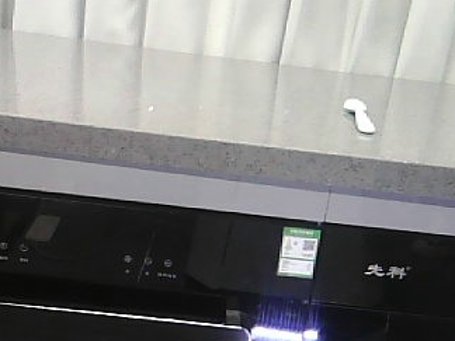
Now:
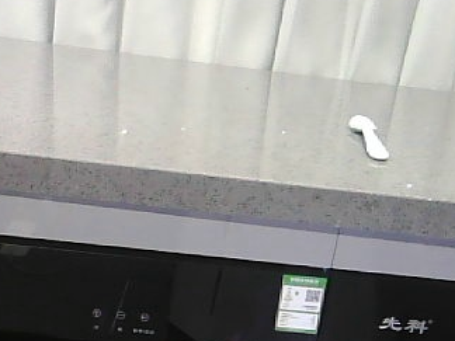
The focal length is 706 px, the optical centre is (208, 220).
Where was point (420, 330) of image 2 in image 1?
[400, 276]
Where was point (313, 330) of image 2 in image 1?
[309, 275]
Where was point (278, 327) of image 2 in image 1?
[280, 273]
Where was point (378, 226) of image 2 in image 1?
[362, 185]
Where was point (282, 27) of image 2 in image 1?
[289, 25]
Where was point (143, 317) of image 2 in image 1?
[167, 263]
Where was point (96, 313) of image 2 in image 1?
[127, 259]
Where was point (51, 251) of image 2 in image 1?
[90, 206]
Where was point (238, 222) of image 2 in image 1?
[245, 181]
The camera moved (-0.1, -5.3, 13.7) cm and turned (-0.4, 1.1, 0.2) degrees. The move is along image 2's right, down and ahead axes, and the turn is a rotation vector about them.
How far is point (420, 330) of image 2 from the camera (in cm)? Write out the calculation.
In image 1: (400, 276)
Lens distortion: small
With the camera's turn undone = (400, 276) rotated by (0.4, -1.1, -0.2) degrees = (386, 270)
Shift in y = 270 - 330 = -60 px
Pixels from centre = 270 - 220 = 50 px
Depth = (focal length * move down - pixels from centre * move ahead) / shift = (706 * (-5.3) - 50 * 13.7) / (-60) = (-3741.8 - 685) / (-60) = -4426.8 / (-60) = 73.8 cm
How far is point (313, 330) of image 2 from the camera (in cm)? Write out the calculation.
In image 1: (309, 275)
Lens distortion: small
With the camera's turn undone = (309, 275) rotated by (0.4, -1.1, -0.2) degrees = (295, 270)
Shift in y = 270 - 330 = -60 px
Pixels from centre = 270 - 220 = 50 px
Depth = (focal length * move down - pixels from centre * move ahead) / shift = (706 * (-5.3) - 50 * 13.7) / (-60) = (-3741.8 - 685) / (-60) = -4426.8 / (-60) = 73.8 cm
